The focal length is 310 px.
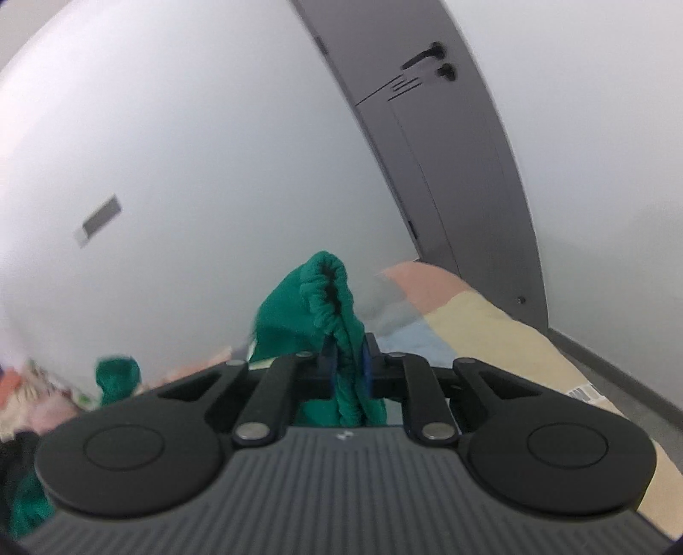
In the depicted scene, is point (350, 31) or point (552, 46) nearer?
point (552, 46)

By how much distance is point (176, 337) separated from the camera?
151.3cm

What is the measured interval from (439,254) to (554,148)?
0.924 m

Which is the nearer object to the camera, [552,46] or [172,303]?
[552,46]

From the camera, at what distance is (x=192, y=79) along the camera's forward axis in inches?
48.21

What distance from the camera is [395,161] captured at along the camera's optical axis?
4.491 feet

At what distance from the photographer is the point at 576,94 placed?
430 mm

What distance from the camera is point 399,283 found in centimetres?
45.7

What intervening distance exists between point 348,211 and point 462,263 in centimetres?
61.0

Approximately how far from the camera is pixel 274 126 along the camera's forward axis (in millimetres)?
1382

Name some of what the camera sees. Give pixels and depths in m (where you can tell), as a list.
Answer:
- black handle [425,56]: 0.771 m
- hoodie [327,295]
- patchwork bedcover [478,329]: 0.327 m

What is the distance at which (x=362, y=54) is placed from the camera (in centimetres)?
106.6

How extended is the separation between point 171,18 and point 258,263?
1434mm

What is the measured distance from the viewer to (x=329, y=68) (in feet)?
4.480

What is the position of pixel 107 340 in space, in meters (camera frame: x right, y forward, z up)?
(-1.356, 1.403, -0.421)

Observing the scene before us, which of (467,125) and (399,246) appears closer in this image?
(467,125)

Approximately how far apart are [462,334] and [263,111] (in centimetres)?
140.1

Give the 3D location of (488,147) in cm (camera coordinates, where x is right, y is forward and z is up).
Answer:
(39.6, 79.0, 33.0)
